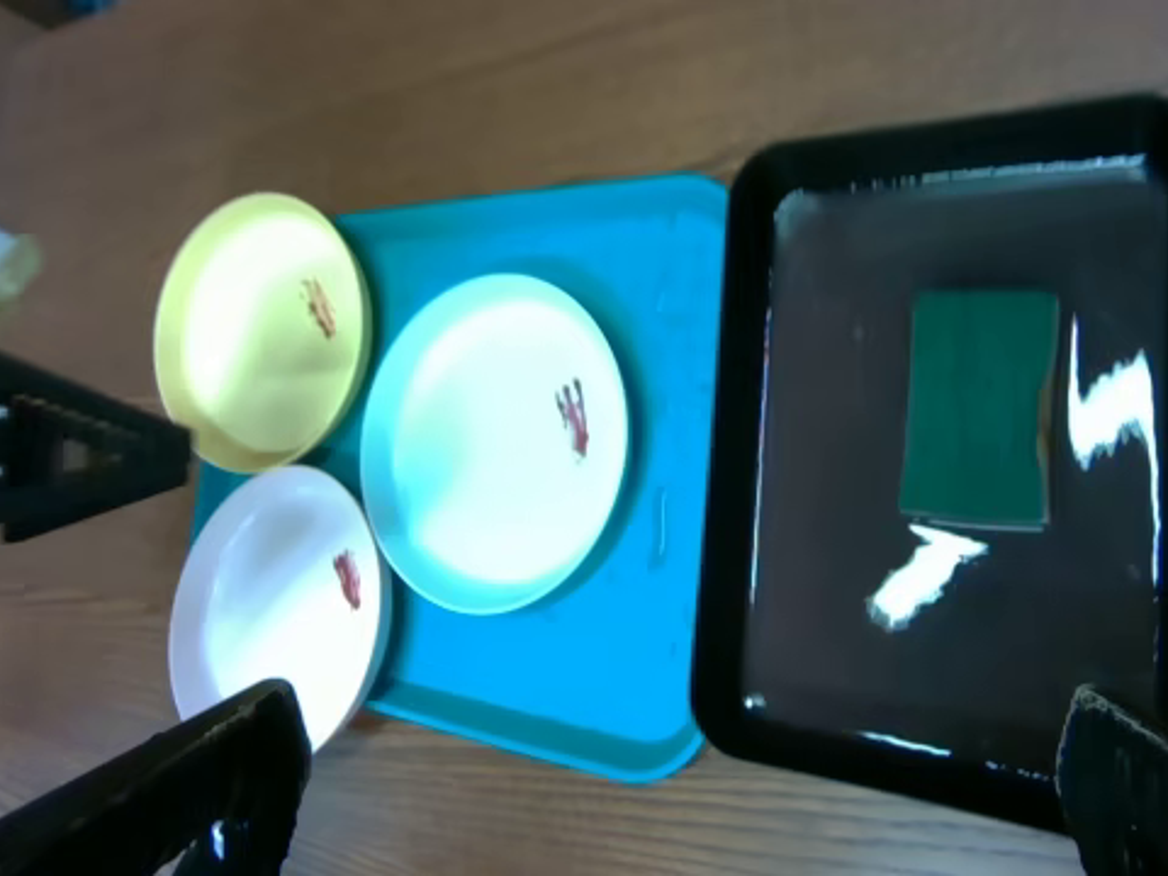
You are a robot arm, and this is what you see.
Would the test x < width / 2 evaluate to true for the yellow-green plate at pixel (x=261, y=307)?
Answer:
yes
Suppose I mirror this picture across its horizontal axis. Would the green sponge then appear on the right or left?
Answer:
right
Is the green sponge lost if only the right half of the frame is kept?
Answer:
no
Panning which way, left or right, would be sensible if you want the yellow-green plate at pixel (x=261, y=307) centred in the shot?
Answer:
left
